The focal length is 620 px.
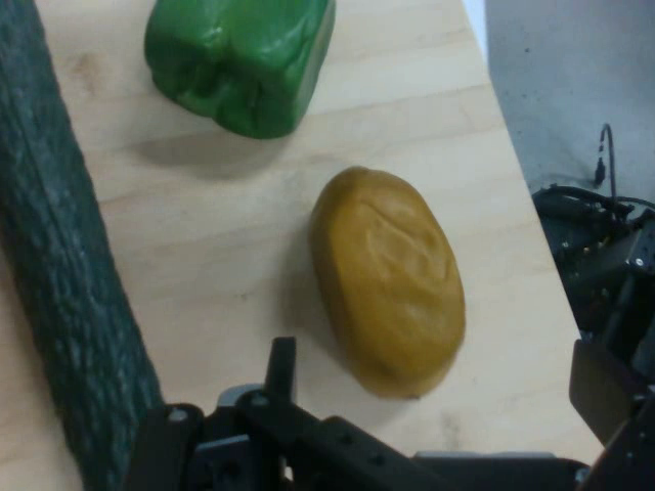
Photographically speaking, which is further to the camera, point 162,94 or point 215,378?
point 162,94

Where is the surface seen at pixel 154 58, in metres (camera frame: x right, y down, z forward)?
(-0.065, -0.070, 0.234)

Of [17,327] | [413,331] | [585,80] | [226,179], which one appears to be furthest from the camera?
[585,80]

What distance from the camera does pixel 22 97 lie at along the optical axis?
23.2cm

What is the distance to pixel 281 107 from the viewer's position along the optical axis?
0.246 m

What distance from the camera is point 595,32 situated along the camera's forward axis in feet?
3.211

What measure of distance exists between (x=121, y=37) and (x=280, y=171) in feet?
0.310

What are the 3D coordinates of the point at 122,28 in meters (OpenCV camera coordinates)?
(-0.093, -0.098, 0.283)

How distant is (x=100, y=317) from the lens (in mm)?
221

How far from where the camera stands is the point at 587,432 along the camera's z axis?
268 millimetres

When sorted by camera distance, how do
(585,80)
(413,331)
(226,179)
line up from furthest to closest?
1. (585,80)
2. (226,179)
3. (413,331)

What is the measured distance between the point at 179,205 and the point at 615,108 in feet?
2.845

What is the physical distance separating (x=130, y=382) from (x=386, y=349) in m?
0.090

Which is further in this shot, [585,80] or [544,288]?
[585,80]

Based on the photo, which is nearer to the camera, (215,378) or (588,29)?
(215,378)

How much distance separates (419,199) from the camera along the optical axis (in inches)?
9.18

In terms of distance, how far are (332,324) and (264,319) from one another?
0.112 ft

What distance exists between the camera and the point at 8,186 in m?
0.224

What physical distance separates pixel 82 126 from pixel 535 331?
0.217 meters

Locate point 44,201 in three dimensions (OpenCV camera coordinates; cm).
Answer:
(-10.2, -1.6, 22.4)

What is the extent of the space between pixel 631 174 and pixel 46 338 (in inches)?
35.58

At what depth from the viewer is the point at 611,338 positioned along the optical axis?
22.22 inches

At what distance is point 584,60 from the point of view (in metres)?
0.963
